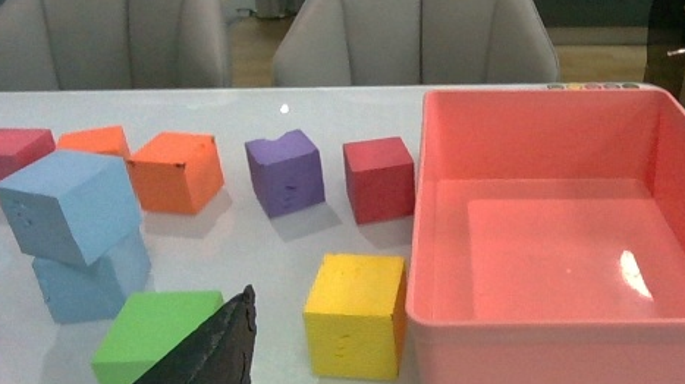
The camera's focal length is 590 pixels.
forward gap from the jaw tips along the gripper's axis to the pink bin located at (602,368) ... 15.4 cm
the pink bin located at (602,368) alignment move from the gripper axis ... 9.1 cm right; 19.3 cm down
